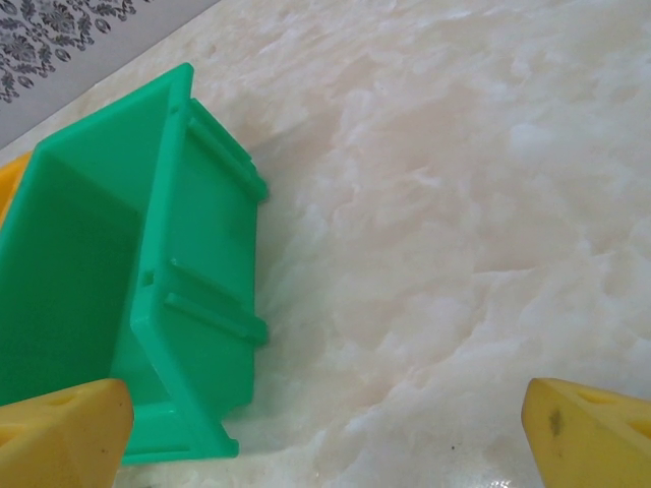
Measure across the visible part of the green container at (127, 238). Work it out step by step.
Real size ~ 18.1 cm
Edge pixels: (133, 93), (133, 463)
Apparent size = 463 - 93 = 370 px
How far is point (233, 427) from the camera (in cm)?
19.0
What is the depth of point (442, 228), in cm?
18.7
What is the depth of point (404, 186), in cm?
20.7
